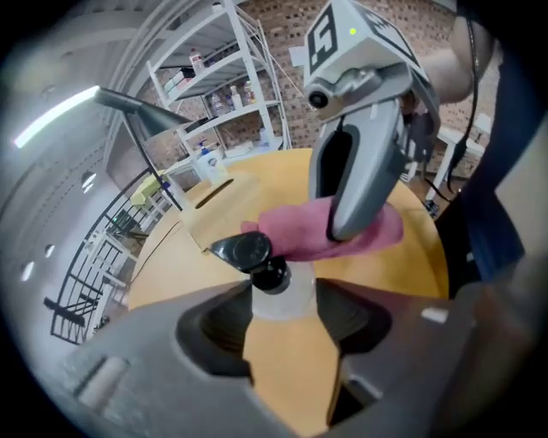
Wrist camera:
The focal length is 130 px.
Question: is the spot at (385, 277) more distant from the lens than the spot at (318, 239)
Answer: yes

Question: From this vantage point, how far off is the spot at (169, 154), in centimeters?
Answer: I'd estimate 197.9 cm.

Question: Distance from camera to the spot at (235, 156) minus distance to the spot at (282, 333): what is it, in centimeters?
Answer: Around 109.3 cm deeper.

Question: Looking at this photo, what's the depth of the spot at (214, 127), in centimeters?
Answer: It's 146.0 cm away.

